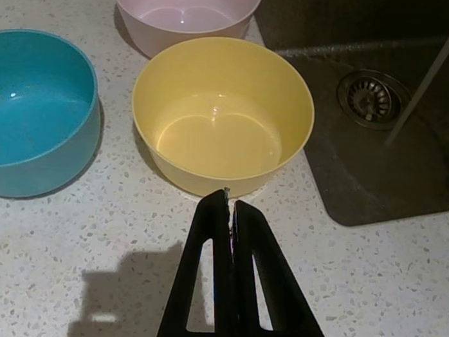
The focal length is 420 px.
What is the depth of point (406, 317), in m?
0.28
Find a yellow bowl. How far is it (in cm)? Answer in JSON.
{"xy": [223, 113], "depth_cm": 33.8}
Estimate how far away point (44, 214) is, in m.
0.30
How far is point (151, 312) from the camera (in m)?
0.28
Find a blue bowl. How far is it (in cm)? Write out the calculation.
Position in the image: (8, 111)
Opposite edges: (7, 30), (7, 198)
Apparent span = 198 - 30 = 168 px
Actual span ≈ 12.2 cm
Depth = focal length × actual span / apparent span = 420 × 12.2 / 168 = 30.5 cm
